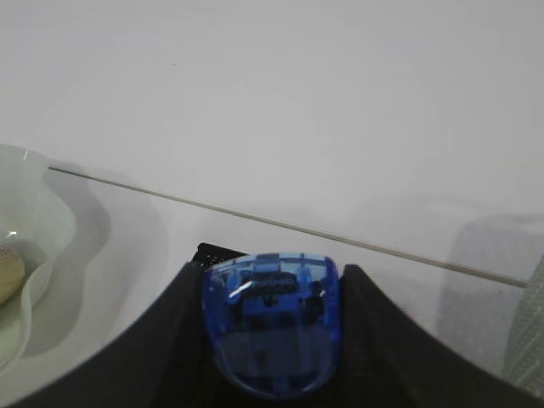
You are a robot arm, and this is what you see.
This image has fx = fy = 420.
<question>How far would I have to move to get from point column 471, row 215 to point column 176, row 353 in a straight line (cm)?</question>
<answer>27.0 cm</answer>
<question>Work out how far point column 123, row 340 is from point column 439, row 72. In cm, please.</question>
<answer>40.3 cm</answer>
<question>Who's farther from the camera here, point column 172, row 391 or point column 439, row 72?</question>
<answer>point column 439, row 72</answer>
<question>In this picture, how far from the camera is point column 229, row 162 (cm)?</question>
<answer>35.0 cm</answer>
